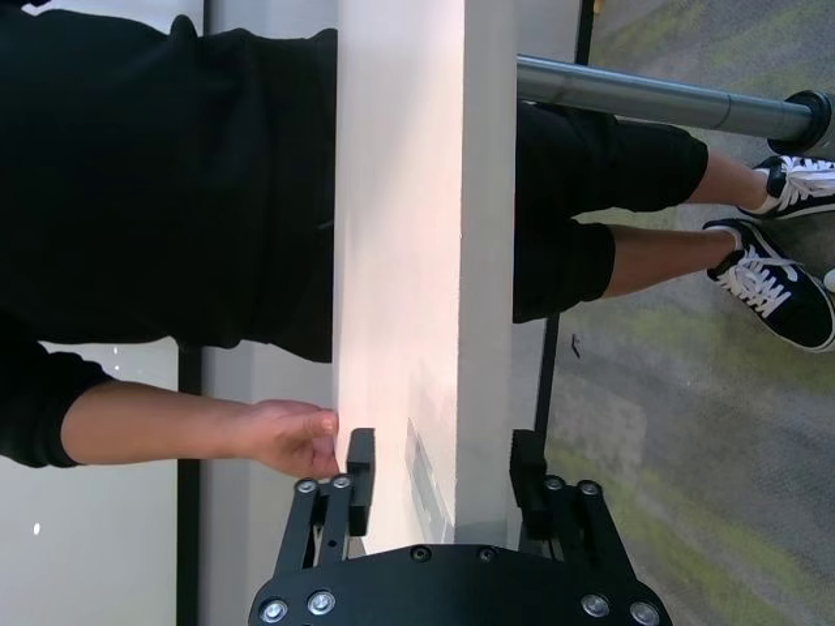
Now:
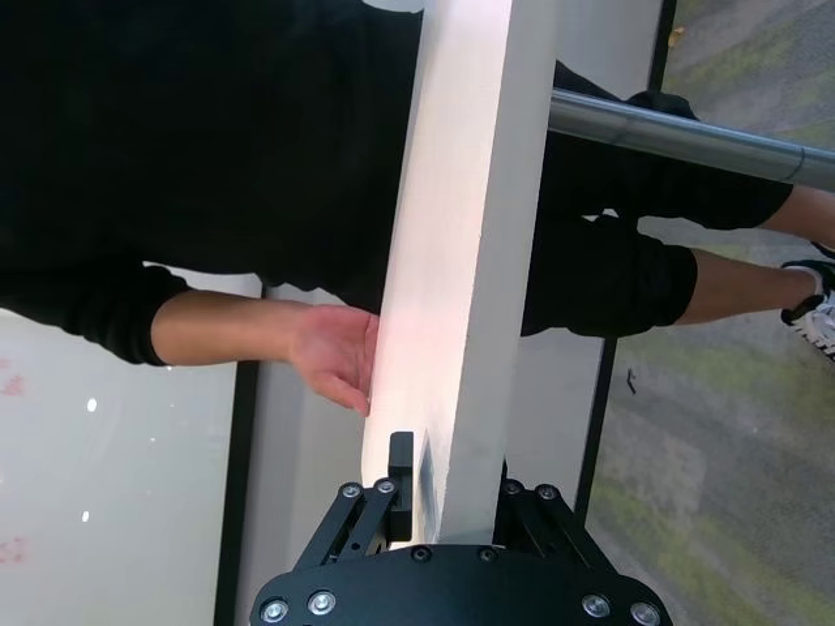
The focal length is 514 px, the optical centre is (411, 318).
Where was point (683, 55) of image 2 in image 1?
[607, 21]
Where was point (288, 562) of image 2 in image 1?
[250, 553]
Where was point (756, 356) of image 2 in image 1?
[686, 313]
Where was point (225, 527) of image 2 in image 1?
[180, 524]
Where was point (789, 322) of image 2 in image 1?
[715, 278]
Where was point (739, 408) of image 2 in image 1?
[673, 364]
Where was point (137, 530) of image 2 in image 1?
[86, 536]
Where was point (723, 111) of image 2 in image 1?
[647, 76]
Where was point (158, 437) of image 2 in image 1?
hidden
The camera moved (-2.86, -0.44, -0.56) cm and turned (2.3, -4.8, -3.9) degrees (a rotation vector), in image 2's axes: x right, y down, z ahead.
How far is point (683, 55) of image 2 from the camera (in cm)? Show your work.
Same point in image 1: (607, 21)
Lens distortion: small
Without the rotation = (607, 21) rotated by (-2.3, 4.8, 3.9) degrees = (673, 53)
Shift in x = 673 - 683 = -10 px
Pixels from centre = 673 - 411 = 262 px
Depth = (focal length × move right - pixels from centre × move ahead) / shift = (514 × (-2.86) - 262 × (-0.56)) / (-10) = (-1470.04 - (-146.72)) / (-10) = -1323.32 / (-10) = 132.3 cm
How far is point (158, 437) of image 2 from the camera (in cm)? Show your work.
Same point in image 1: hidden, so can't triangulate
Depth by eye ≈ 130.3 cm
